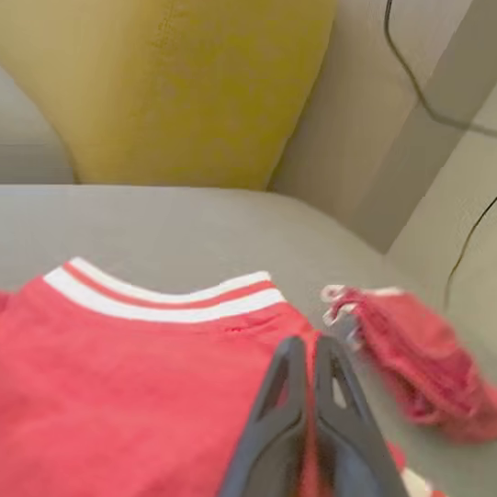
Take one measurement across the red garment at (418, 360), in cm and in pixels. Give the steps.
Actual span ≈ 16.3 cm
Opposite edges: (359, 288), (485, 440)
Span in the image = √((485 - 359)² + (440 - 288)²) = 197 px
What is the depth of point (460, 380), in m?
0.312
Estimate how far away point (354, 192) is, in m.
0.727
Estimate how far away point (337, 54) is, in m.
0.668
